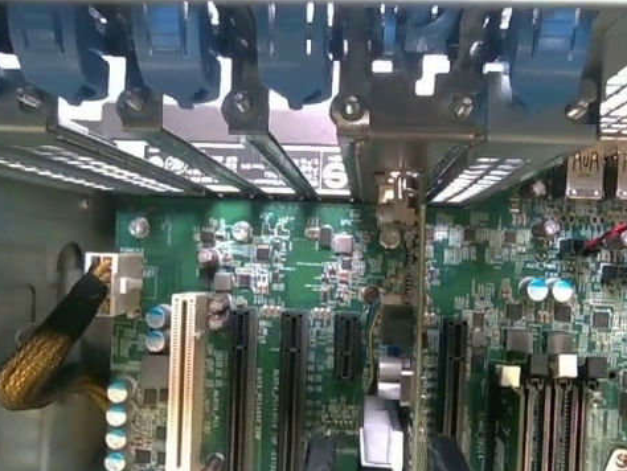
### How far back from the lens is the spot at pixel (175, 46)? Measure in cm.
8.5 cm, roughly.

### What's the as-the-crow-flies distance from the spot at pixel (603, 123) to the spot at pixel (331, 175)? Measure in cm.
Somewhere around 9.7 cm.

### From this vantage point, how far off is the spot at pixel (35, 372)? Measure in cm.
I'd estimate 14.4 cm.

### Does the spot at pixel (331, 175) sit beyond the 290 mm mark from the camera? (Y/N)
N

